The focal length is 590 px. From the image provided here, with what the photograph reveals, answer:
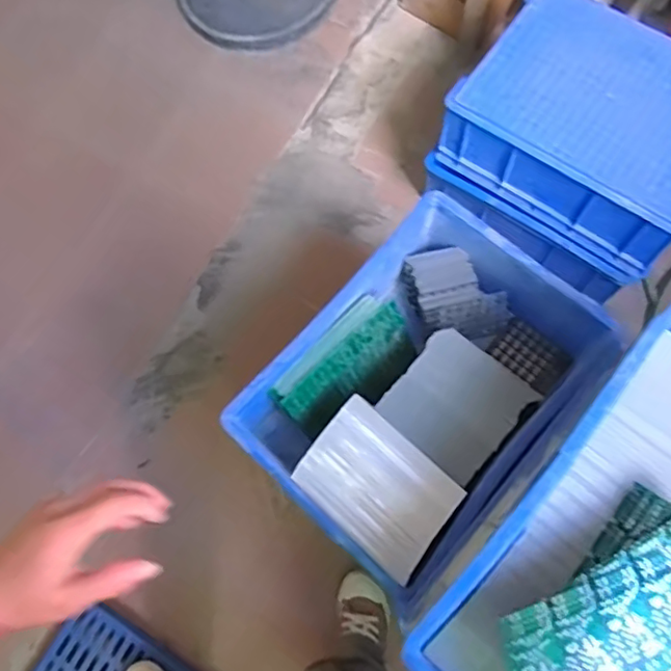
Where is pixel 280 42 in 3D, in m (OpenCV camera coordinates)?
(-0.141, -0.757, 1.530)

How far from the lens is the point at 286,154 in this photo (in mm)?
1425

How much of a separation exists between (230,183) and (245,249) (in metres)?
0.32

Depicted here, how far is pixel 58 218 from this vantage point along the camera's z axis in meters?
1.56

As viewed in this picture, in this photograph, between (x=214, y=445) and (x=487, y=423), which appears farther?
(x=214, y=445)

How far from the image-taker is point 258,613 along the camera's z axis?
1.14 meters

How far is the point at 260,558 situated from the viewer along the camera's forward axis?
117.3 cm

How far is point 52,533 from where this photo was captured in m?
0.39

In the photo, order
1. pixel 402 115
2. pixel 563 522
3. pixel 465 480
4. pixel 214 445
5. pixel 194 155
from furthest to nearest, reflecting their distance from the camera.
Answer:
pixel 194 155, pixel 402 115, pixel 214 445, pixel 465 480, pixel 563 522

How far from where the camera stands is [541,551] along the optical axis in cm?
59.3

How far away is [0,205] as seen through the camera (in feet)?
5.14

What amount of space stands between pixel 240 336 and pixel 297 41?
78.3 centimetres

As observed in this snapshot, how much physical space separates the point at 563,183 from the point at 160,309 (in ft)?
3.45

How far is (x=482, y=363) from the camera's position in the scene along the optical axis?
816 millimetres

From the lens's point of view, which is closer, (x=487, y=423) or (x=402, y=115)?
(x=487, y=423)

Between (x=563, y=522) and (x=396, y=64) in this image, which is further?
(x=396, y=64)

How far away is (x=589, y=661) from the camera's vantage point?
505 millimetres

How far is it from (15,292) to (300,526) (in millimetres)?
989

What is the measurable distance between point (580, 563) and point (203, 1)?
5.150 feet

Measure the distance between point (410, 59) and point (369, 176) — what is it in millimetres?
329

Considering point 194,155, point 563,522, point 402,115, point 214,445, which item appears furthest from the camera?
point 194,155

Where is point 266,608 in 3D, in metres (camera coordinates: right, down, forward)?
(-0.132, 0.522, 1.137)

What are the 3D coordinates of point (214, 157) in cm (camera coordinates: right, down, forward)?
(-32.4, -47.7, 159.0)
